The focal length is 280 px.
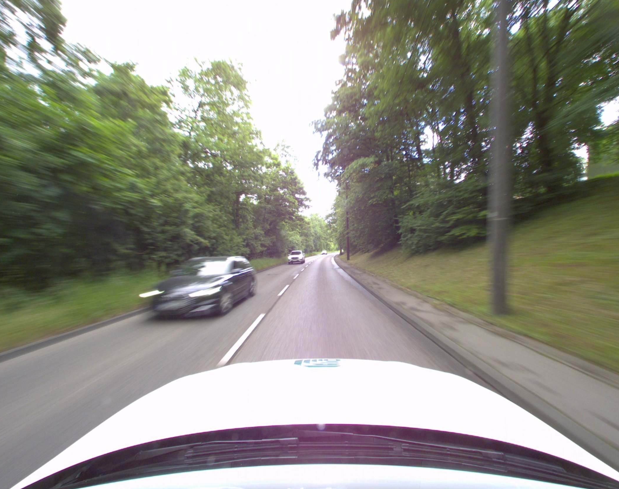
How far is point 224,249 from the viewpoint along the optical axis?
18638 millimetres

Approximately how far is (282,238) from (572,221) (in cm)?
3919

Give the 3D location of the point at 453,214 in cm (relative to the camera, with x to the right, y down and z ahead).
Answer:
(696, -142, 1367)

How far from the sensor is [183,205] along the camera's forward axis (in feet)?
42.6

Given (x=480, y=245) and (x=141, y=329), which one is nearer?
(x=141, y=329)

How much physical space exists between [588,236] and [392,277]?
22.6 feet

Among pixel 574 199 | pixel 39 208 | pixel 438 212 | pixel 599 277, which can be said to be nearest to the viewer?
pixel 599 277

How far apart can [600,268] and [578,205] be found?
6.33 metres

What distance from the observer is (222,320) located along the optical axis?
6486mm

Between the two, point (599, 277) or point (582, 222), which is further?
point (582, 222)

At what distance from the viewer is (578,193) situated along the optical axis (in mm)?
11590

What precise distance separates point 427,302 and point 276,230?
1446 inches

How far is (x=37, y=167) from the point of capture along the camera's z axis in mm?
6755

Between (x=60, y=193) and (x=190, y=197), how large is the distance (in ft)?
19.6

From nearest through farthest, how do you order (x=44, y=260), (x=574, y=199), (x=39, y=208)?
(x=39, y=208) → (x=44, y=260) → (x=574, y=199)

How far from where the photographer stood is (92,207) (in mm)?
7993

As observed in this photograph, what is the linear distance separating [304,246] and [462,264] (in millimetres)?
65532

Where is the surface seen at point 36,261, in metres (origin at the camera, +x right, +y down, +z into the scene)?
(-7.69, 0.48, 8.13)

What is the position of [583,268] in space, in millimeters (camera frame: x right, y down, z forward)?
(5472, 485, 5598)

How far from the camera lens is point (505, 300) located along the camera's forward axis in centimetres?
532

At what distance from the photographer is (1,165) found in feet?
17.8

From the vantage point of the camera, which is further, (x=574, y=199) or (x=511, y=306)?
(x=574, y=199)

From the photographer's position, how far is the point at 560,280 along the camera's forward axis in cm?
572
